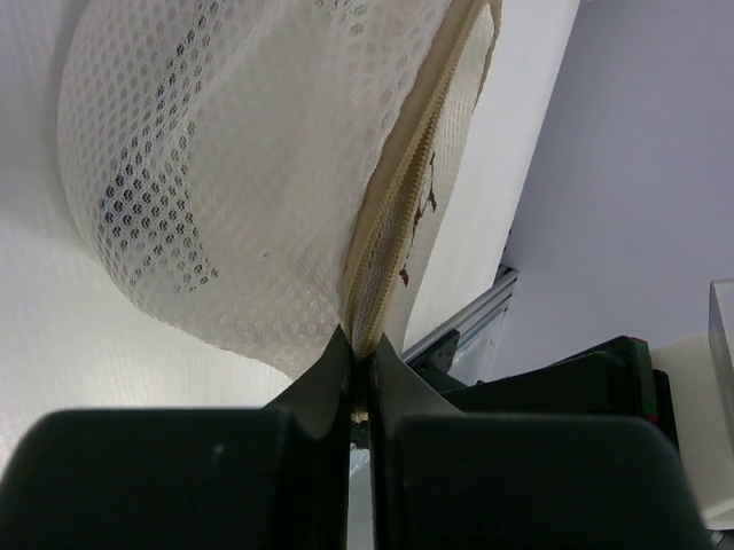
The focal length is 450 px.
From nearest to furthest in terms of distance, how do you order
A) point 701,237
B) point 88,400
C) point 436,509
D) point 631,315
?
point 436,509 < point 88,400 < point 701,237 < point 631,315

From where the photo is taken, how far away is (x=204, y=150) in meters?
0.144

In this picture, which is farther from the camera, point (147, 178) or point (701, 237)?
point (701, 237)

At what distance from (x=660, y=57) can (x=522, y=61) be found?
228mm

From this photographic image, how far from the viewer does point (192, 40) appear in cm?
14.8

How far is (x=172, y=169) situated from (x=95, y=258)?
69 millimetres

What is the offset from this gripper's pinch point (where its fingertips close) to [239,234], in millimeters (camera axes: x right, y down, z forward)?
(-40, -33, 0)

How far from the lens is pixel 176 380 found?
0.251 metres

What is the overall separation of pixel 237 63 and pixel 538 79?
445 mm

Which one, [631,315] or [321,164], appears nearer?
[321,164]

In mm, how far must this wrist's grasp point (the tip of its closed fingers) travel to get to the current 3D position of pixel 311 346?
18

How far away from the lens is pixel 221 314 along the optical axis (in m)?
0.164

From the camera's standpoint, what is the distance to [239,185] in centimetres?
14.4

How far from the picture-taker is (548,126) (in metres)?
0.632

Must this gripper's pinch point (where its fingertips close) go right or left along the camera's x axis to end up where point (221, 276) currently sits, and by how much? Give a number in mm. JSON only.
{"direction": "left", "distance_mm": 48}

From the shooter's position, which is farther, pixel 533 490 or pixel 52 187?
pixel 52 187

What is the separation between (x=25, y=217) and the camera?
16.2 cm

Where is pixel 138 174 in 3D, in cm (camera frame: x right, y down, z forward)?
(-7.9, -3.5, 15.4)

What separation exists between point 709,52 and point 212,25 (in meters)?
0.595

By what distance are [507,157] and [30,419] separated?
48.0cm

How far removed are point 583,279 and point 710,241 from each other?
0.546 ft

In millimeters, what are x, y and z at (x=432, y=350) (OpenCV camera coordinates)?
(78, 87, 540)

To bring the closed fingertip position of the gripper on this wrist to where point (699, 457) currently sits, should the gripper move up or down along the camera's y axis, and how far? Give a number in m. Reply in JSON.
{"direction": "down", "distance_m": 0.039}

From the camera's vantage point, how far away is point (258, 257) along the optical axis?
5.89 inches

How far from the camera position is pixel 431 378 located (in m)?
0.506

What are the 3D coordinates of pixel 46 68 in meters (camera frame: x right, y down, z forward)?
(-0.108, -0.071, 0.150)

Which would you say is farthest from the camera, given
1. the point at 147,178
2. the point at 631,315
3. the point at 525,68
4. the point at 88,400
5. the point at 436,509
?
the point at 631,315
